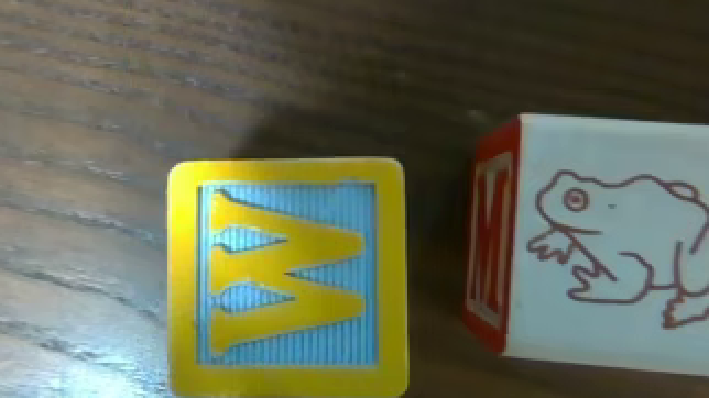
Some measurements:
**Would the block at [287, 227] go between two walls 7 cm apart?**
Yes.

